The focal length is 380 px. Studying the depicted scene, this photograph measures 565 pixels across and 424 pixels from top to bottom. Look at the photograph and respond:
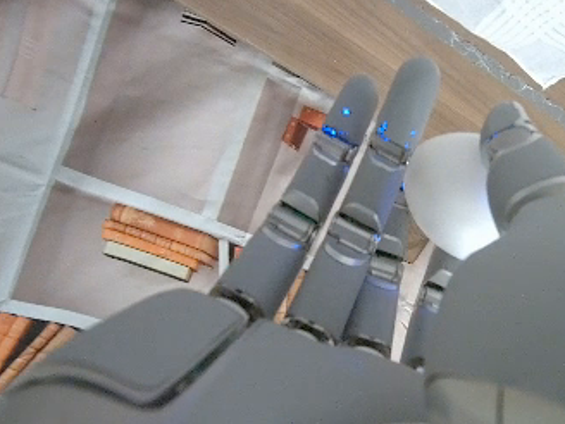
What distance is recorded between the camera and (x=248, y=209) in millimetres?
509

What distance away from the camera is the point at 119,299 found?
510 mm

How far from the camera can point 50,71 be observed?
50.1 centimetres

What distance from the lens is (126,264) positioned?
50.9cm

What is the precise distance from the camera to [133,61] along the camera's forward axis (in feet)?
1.647

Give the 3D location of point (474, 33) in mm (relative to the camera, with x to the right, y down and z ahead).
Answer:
(128, -111, 245)

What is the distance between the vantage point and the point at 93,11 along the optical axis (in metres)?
0.499

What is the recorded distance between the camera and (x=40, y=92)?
0.501 metres

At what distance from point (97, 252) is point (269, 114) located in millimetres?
253

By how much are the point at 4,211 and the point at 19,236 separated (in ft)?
0.095

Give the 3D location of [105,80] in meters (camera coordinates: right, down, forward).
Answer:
(-0.188, -0.133, 0.502)

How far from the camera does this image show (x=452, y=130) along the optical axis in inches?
15.81

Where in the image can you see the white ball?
[453,193]

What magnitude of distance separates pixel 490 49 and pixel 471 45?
0.014 meters

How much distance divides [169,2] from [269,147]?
178 millimetres
